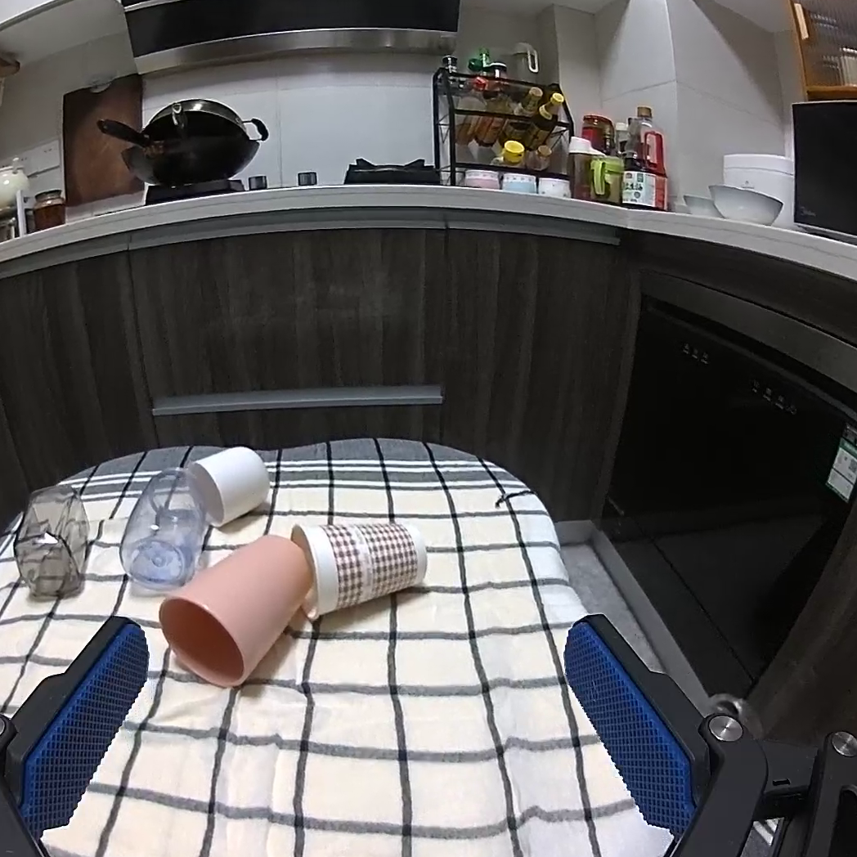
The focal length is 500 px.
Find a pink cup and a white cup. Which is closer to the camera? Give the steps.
Pink cup: at (233, 610), depth ≈ 29.7 cm
White cup: at (231, 484), depth ≈ 46.4 cm
Comparison: 29.7 < 46.4
Closer to the camera: pink cup
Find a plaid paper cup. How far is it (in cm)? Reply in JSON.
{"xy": [365, 563], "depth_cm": 35.9}
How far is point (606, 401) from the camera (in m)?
0.98
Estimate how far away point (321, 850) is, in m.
0.21
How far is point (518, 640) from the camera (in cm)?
34.7
